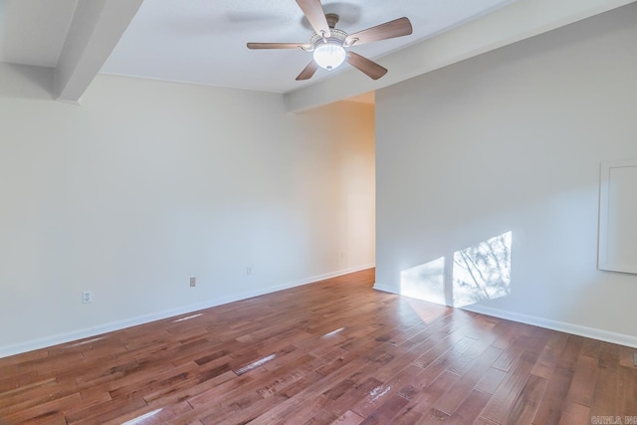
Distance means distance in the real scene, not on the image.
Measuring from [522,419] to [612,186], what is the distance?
2162 mm

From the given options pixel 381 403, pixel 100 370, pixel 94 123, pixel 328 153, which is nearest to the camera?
pixel 381 403

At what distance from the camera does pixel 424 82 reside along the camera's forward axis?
4.04 metres

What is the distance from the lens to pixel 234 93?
4156mm

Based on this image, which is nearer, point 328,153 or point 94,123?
point 94,123

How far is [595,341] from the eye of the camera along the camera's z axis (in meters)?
2.93

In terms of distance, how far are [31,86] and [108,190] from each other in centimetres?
107

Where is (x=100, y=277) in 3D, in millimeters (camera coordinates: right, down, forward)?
(-2184, 647, 3307)

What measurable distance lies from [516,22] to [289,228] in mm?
3427

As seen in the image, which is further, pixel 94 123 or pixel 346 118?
pixel 346 118

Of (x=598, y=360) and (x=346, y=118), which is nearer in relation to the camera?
(x=598, y=360)

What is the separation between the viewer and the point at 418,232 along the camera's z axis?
421 cm

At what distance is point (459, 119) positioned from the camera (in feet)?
12.4

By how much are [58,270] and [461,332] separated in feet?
12.7

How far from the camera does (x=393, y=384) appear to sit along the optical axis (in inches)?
92.3

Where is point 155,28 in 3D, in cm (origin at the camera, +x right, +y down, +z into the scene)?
(-123, -139, 250)

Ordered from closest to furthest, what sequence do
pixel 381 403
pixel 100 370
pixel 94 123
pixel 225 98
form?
pixel 381 403, pixel 100 370, pixel 94 123, pixel 225 98

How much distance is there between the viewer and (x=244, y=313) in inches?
150

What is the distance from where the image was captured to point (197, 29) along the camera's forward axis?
2.54 meters

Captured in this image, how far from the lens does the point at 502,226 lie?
138 inches

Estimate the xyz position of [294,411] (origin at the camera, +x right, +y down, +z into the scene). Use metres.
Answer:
(-0.15, 1.25, 2.07)

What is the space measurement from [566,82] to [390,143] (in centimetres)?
194

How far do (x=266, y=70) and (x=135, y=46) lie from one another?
1223 mm
